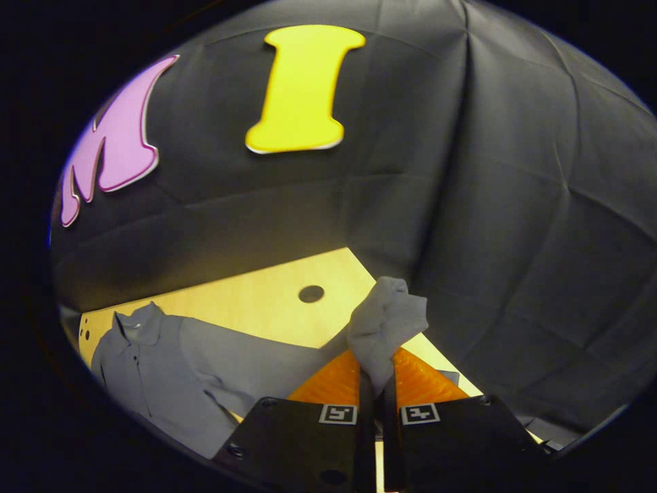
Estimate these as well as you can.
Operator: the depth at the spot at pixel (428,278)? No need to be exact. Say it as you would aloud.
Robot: Fifty-five centimetres
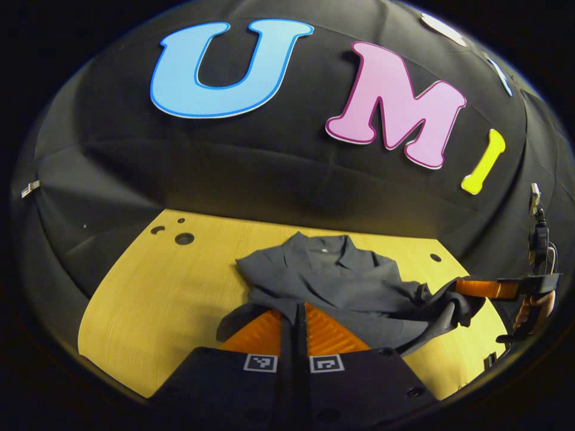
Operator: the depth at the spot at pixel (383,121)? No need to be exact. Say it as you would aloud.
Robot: Thirty-three centimetres
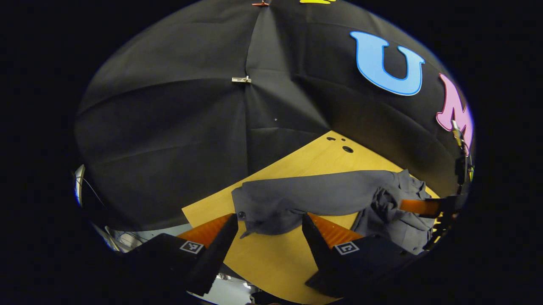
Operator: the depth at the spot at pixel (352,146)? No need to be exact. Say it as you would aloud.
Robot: Fifty-seven centimetres
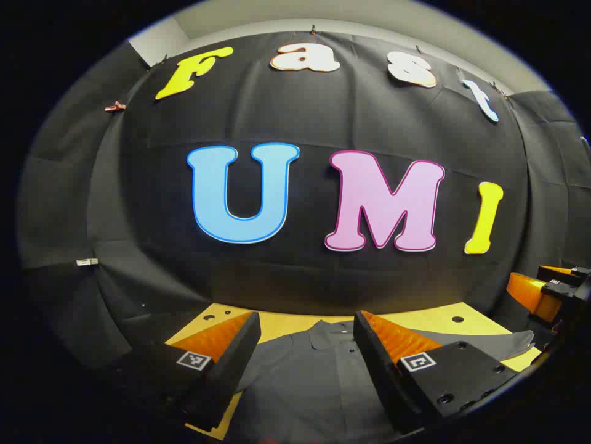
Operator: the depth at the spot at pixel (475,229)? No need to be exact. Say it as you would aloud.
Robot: Forty-seven centimetres
